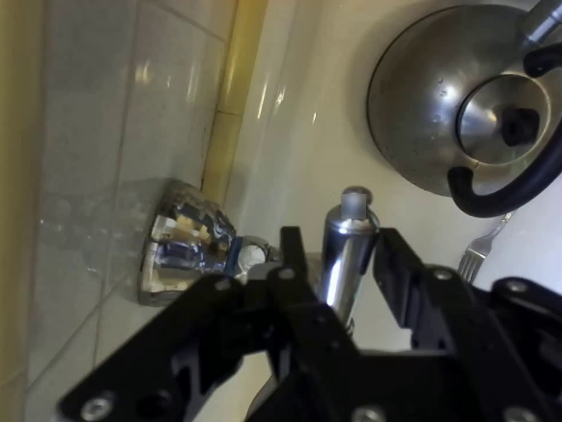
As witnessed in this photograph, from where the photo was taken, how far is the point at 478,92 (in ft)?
1.209

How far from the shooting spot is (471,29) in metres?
0.380

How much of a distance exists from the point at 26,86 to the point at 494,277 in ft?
1.906

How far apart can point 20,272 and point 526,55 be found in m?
0.394

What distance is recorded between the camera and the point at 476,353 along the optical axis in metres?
0.090

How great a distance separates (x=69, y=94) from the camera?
10.0 cm

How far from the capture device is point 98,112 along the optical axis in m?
0.119

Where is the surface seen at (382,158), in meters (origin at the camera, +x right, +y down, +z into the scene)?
(0.120, -0.062, 0.519)

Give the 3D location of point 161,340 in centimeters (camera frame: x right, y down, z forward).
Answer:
(-2.7, 2.9, 9.6)

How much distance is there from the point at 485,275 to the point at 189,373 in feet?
1.769

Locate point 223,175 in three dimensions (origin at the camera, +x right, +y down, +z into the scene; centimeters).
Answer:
(-5.0, -3.0, 36.6)

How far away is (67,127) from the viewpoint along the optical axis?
103 mm

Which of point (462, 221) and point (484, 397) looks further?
point (462, 221)

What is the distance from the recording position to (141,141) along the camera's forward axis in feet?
0.544

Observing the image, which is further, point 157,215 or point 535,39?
point 535,39

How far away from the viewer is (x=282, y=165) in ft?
1.684

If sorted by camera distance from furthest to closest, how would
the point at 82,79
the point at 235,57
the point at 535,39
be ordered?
1. the point at 535,39
2. the point at 235,57
3. the point at 82,79

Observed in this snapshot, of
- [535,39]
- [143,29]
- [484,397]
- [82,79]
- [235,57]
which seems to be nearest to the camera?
[484,397]

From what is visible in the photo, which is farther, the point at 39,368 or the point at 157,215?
the point at 157,215

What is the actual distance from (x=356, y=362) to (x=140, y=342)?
4.8 cm

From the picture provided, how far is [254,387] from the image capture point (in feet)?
2.004

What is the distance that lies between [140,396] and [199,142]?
9.06 inches

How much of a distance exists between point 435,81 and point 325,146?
0.157 m
